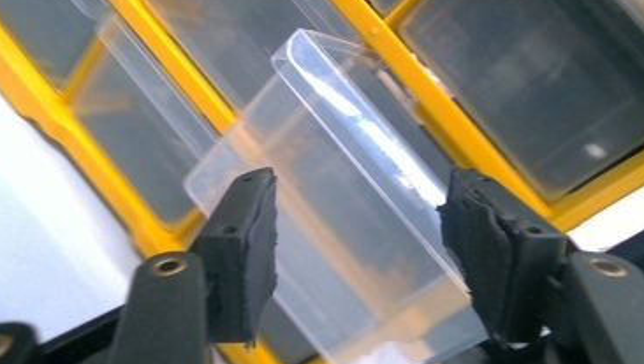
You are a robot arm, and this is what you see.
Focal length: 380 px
Q1. between the spot at pixel 556,329 and the spot at pixel 562,150 which is further from camera
A. the spot at pixel 562,150 B. the spot at pixel 556,329
A1. A. the spot at pixel 562,150

Q2. between the spot at pixel 187,224 and the spot at pixel 305,310 which is further from camera
A. the spot at pixel 187,224 B. the spot at pixel 305,310
A2. A. the spot at pixel 187,224

Q3. I'd like to know the distance between the spot at pixel 187,224 and the spot at pixel 562,150.
A. 8 inches B. 5 inches
A3. A. 8 inches

Q4. Would the spot at pixel 131,138 be more than 20 inches from the camera in this shot?
A. Yes B. No
A4. B. No

Q5. What's the depth to the spot at pixel 192,166?
A. 4 inches B. 9 inches
A5. B. 9 inches

Q6. Estimate how far from the lens the spot at pixel 134,134 is.
A. 10 inches B. 17 inches C. 28 inches
A6. A. 10 inches

